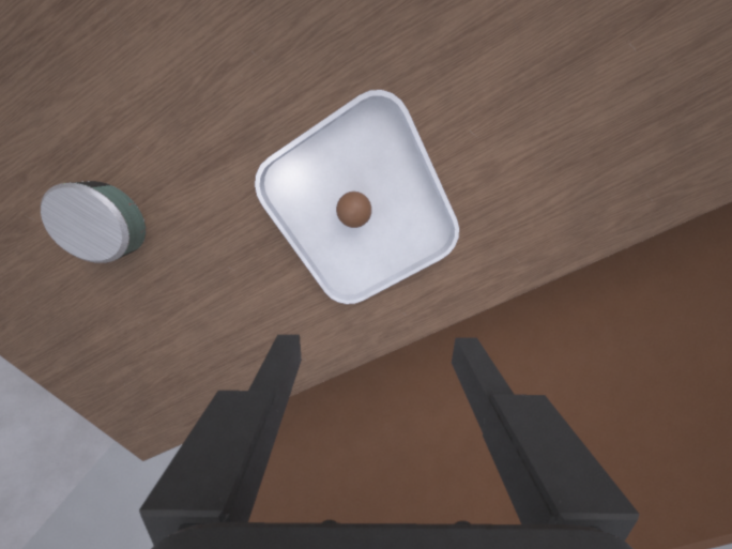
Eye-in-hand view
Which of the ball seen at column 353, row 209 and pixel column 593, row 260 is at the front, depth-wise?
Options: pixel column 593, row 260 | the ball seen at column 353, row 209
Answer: the ball seen at column 353, row 209
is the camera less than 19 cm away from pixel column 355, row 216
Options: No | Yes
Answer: No
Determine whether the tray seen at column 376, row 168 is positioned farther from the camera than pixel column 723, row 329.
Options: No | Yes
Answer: No
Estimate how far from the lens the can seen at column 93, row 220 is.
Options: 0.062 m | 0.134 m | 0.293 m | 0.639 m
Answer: 0.293 m
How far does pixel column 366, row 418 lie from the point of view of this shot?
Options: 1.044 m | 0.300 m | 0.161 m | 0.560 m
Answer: 0.560 m
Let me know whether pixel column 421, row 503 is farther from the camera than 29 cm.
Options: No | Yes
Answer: Yes
